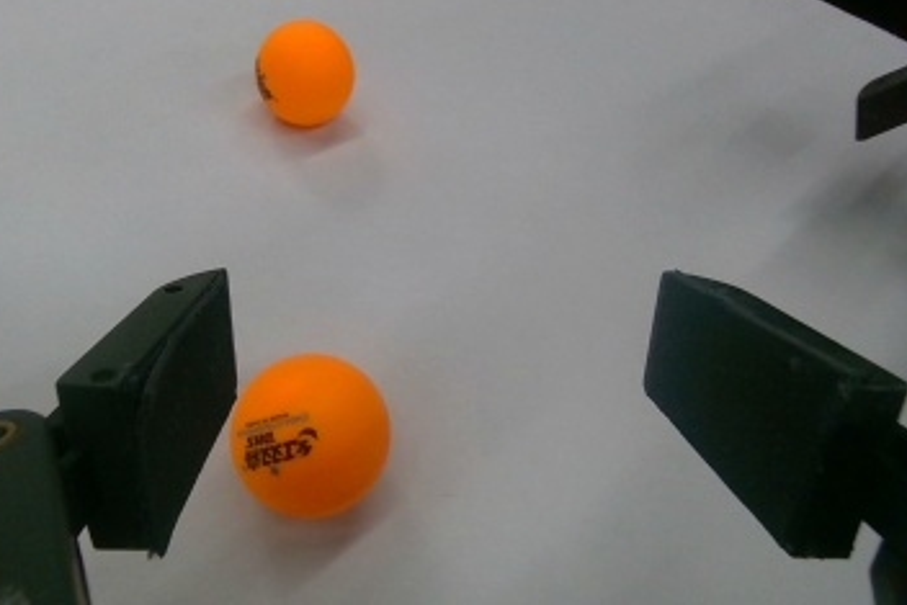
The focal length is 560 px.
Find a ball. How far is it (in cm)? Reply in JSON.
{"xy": [310, 436], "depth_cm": 12.3}
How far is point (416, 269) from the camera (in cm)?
20.4
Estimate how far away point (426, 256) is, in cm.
20.8
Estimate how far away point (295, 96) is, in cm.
21.8
